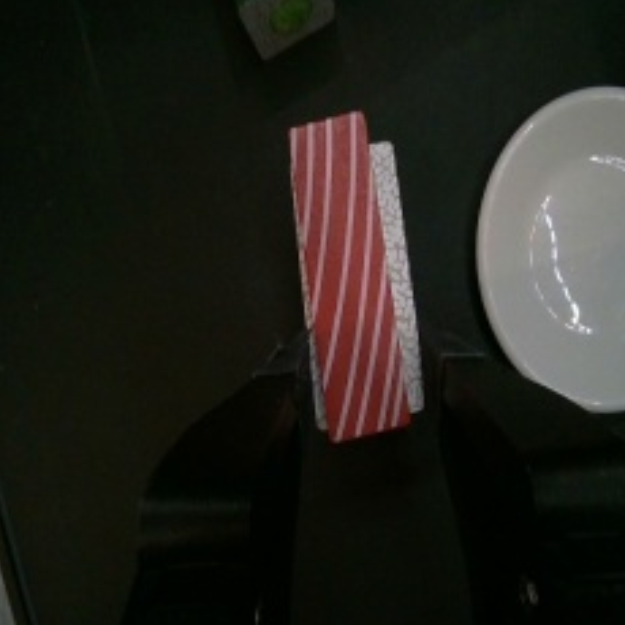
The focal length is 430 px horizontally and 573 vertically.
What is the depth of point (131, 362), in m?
0.196
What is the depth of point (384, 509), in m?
0.177
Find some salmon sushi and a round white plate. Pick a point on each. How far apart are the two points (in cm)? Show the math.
Salmon sushi: at (349, 278), depth ≈ 13.0 cm
Round white plate: at (599, 240), depth ≈ 17.2 cm
Offset across the image ≈ 10.3 cm
Depth offset = 17.2 - 13.0 = 4.2 cm
Straight-line distance = √(offset across the image² + depth offset²) = √(10.3² + 4.2²) = 11.1 cm
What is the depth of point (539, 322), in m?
0.174
